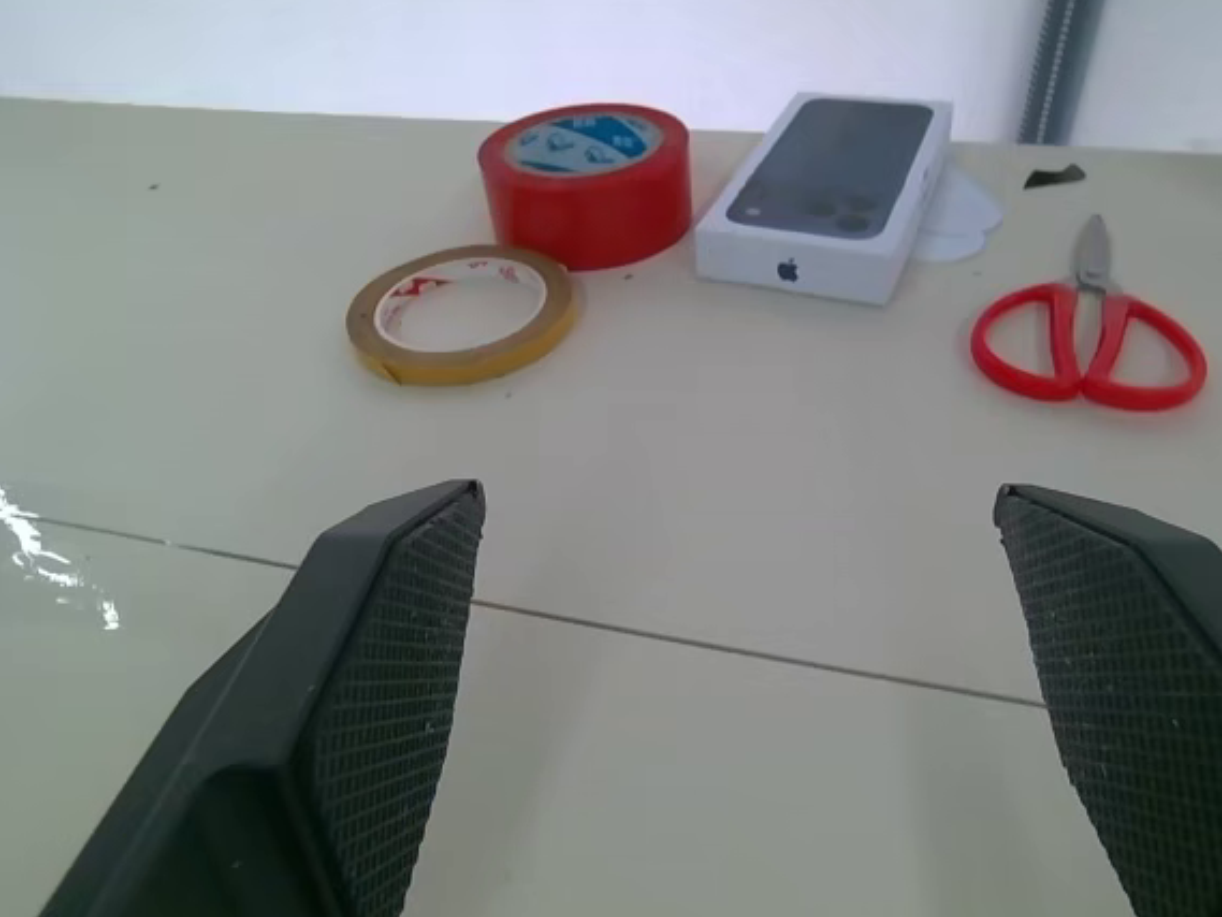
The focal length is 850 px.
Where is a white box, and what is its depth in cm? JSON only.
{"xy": [845, 177], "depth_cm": 42.7}
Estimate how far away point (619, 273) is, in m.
0.428
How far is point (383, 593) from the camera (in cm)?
7.0
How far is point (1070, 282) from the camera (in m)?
0.390
